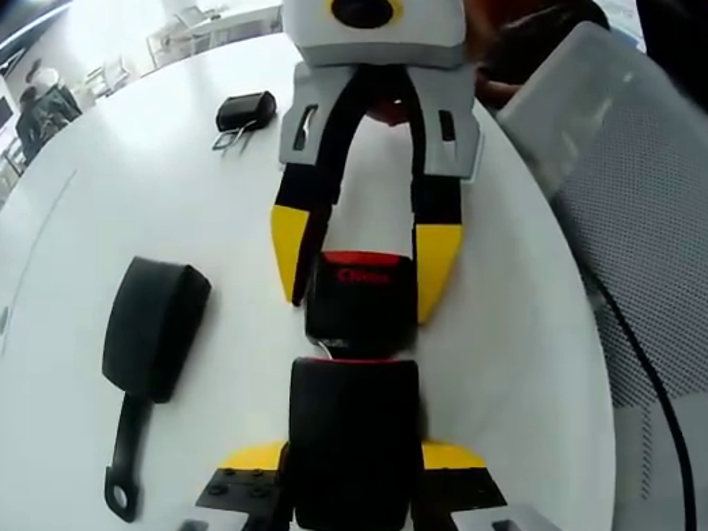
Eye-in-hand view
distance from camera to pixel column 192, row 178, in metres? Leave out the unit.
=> 0.210
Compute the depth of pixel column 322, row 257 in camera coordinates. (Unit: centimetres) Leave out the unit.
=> 13.4
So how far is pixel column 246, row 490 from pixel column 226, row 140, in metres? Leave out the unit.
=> 0.268
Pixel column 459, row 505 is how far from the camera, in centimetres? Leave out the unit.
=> 5.3
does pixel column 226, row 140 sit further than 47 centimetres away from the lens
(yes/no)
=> No
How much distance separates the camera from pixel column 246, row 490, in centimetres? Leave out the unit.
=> 5.8
